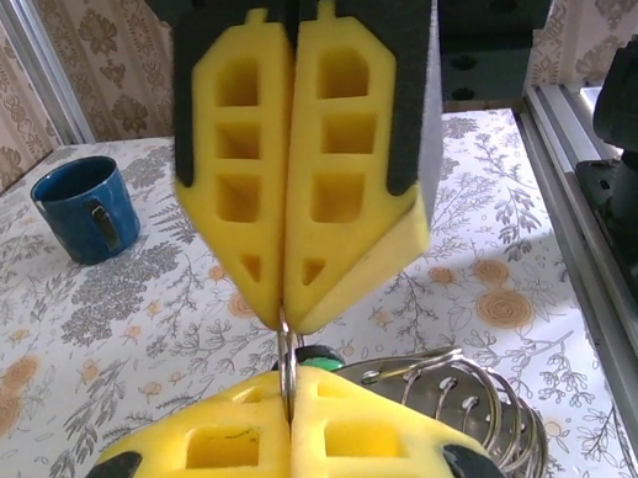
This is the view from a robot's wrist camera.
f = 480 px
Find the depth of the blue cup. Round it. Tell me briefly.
It's roughly 46 centimetres from the lens.
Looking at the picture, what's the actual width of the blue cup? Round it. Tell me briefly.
It's about 8 centimetres across.
